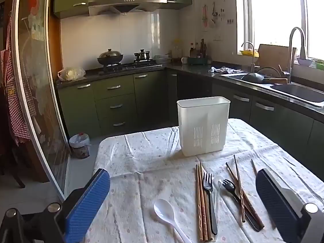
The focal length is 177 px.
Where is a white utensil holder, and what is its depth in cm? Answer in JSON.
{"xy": [202, 126], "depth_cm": 48.5}
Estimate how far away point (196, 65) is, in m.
2.04
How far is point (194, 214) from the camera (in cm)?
32.8
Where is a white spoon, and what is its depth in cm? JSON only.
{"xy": [175, 226], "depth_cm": 29.4}
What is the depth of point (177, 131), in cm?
67.0
